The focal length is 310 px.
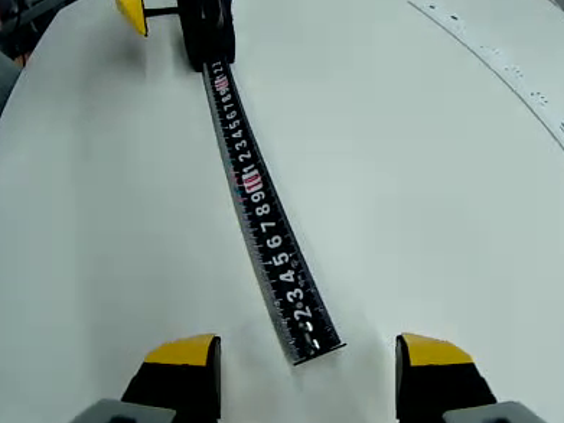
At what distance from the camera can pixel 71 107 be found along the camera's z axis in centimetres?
24.6

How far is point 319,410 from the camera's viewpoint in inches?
5.11

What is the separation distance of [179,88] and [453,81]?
25.0cm

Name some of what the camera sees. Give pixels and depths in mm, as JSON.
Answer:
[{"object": "case", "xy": [205, 10], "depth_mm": 201}]

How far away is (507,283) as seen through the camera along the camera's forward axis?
5.89 inches

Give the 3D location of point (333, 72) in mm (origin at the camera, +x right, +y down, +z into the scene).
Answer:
(43, -118, 238)

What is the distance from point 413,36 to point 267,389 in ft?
1.124

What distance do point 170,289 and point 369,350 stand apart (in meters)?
0.113

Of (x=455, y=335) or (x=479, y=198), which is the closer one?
(x=455, y=335)

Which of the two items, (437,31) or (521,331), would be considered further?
(437,31)

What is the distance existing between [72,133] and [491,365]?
0.364 meters

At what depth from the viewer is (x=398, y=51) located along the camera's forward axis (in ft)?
0.838

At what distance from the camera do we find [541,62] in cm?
26.2

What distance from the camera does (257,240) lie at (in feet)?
0.528

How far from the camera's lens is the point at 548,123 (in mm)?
209

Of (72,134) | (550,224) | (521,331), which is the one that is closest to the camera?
(521,331)

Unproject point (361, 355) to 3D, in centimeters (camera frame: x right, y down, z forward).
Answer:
(3.9, 7.5, 14.1)

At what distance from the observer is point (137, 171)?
202 mm
